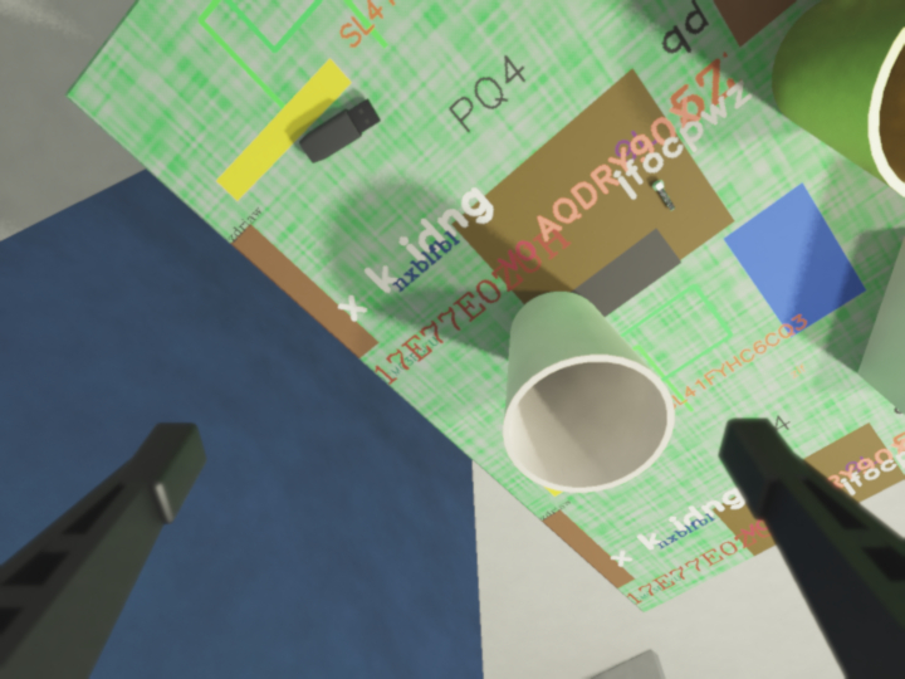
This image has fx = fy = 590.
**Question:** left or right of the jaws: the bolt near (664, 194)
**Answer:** Right

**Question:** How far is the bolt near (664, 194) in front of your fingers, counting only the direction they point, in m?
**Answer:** About 0.230 m

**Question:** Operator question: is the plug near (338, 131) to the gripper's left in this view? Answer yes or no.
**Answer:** Yes

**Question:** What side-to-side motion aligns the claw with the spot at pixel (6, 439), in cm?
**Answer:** 26.8 cm to the left

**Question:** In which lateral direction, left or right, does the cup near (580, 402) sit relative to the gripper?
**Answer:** Right

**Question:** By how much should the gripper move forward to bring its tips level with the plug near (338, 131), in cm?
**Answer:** About 22.2 cm

